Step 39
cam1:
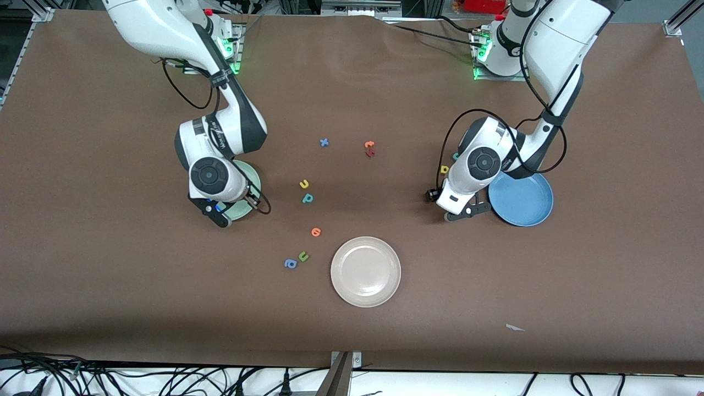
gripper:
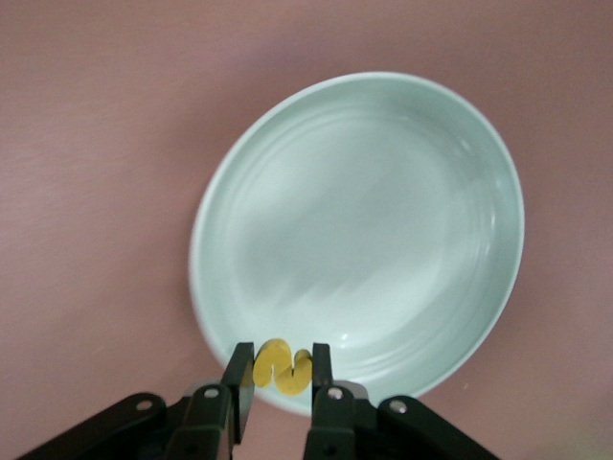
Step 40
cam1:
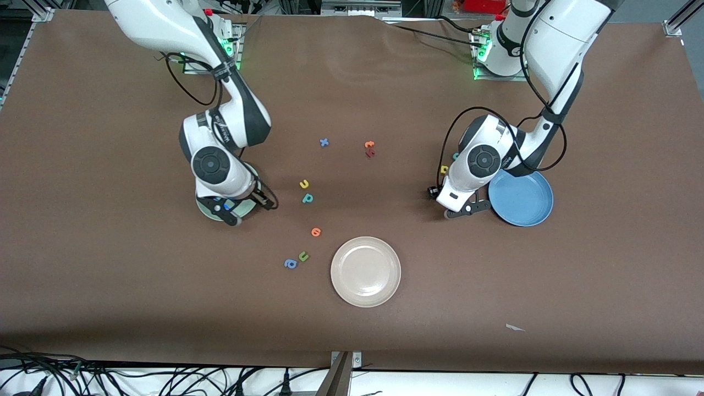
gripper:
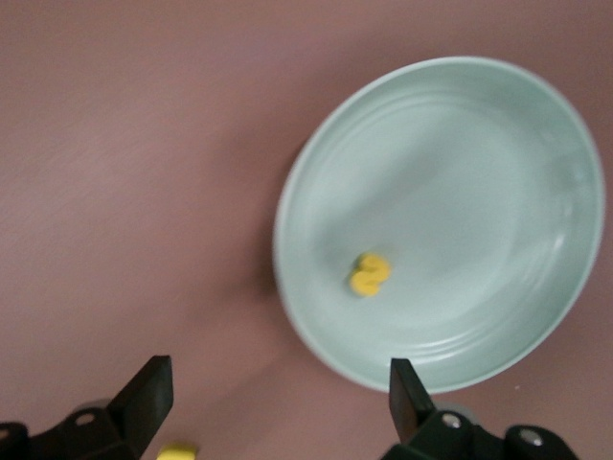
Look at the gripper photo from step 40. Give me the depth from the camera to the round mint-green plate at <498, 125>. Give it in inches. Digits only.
8.6
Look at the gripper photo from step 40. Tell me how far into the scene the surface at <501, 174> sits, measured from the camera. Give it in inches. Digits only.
9.1
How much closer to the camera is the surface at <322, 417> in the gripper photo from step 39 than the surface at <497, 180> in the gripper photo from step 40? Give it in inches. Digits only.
5.0
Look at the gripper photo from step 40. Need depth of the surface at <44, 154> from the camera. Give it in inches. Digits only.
7.7
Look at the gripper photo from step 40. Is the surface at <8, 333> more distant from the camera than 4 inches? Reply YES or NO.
YES
